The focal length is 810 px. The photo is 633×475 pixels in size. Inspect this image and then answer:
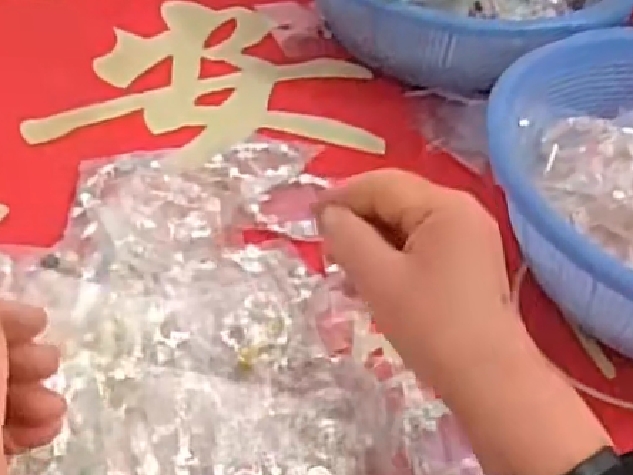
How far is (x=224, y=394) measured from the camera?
0.38m

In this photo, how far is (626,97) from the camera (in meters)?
0.53

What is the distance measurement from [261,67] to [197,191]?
0.17m

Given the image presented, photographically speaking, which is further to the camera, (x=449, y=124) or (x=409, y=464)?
(x=449, y=124)

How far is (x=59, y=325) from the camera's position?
39.4 cm

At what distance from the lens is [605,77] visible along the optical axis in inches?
20.25

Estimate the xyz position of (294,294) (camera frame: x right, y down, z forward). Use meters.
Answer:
(-0.012, 0.031, 0.439)

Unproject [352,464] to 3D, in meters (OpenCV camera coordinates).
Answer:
(0.017, 0.104, 0.365)

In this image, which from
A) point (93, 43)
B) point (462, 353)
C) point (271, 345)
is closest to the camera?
point (462, 353)

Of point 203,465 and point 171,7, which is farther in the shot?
point 171,7

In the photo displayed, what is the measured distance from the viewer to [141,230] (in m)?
0.44

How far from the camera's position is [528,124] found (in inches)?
19.42

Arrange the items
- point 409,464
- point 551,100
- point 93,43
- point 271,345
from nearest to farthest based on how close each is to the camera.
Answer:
1. point 409,464
2. point 271,345
3. point 551,100
4. point 93,43

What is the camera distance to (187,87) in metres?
0.60

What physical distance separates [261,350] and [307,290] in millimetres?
58

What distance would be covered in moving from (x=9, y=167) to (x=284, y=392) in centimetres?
25.7

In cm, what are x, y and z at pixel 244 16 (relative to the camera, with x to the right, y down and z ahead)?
(-5.7, -17.6, 67.2)

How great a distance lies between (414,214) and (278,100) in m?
0.29

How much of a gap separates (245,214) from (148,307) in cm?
10.6

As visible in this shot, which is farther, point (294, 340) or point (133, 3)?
point (133, 3)

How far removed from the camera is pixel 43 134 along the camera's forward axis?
1.812 ft

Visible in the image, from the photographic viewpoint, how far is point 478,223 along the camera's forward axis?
0.33 metres

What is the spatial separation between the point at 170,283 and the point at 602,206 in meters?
0.23
